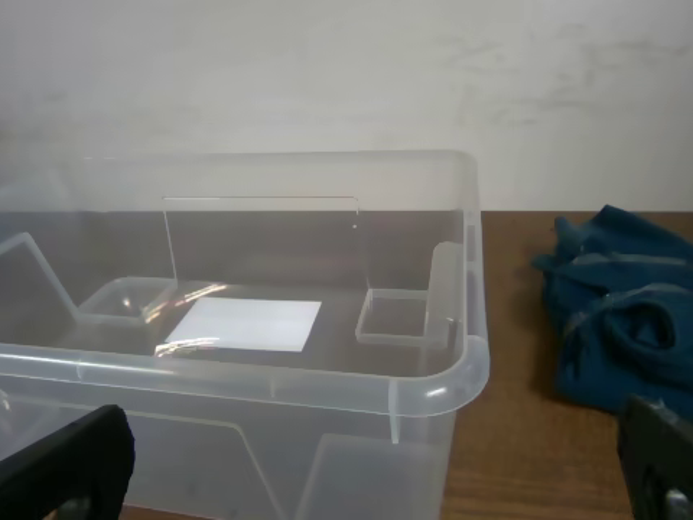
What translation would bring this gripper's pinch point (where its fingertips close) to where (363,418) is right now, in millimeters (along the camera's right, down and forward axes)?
(5, 26, 85)

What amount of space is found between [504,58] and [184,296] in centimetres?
43.0

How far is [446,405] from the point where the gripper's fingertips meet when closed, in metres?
0.077

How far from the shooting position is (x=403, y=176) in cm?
39.6

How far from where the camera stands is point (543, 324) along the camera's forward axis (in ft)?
1.295

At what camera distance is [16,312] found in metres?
0.387

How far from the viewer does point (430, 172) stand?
387 millimetres

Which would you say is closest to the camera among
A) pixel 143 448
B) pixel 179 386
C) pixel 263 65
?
pixel 179 386

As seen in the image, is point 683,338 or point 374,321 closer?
point 683,338

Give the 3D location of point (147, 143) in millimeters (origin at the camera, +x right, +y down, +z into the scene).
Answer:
(-277, -162, 655)

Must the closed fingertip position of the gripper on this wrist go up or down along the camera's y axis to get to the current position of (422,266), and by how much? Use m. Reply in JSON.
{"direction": "up", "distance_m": 0.029}

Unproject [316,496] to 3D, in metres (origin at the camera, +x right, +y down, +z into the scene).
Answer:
(-0.015, 0.117, 0.232)

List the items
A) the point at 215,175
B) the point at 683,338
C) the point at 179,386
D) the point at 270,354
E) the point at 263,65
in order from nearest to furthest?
1. the point at 179,386
2. the point at 683,338
3. the point at 270,354
4. the point at 215,175
5. the point at 263,65

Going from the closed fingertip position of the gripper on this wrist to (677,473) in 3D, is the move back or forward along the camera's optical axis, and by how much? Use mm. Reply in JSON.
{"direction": "back", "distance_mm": 21}

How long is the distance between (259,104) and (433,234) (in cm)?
31.6

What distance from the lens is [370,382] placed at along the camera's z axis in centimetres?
16.7

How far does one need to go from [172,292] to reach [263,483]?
297 millimetres

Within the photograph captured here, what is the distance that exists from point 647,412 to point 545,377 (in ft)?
0.916

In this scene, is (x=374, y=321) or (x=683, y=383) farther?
(x=374, y=321)

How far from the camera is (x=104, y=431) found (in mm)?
85

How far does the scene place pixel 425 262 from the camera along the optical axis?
0.428 metres

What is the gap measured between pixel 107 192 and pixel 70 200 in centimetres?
3.4

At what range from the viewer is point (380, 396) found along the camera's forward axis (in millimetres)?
165

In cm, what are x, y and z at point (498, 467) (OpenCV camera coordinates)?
(9.2, 12.5, 28.0)

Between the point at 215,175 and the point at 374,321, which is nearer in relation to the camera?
the point at 374,321

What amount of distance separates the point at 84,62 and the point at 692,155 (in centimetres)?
75.9

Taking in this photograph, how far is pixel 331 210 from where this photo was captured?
434mm
